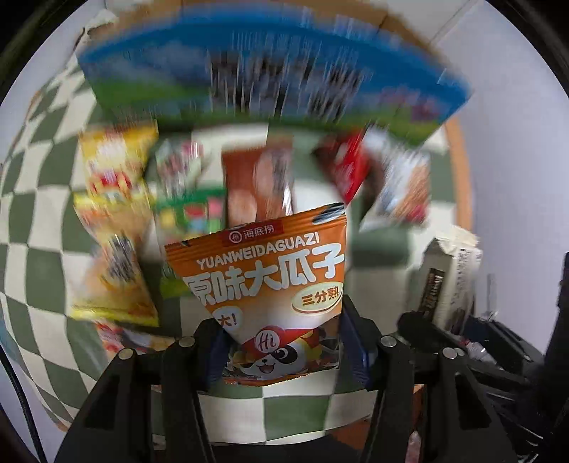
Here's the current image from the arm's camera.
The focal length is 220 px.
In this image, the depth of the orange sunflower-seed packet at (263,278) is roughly 81 mm.
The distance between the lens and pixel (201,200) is 161 mm.
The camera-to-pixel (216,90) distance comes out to 128 mm.
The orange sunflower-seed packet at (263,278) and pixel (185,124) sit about 167 mm from each other.
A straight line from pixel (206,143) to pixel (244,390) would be 223 mm long.
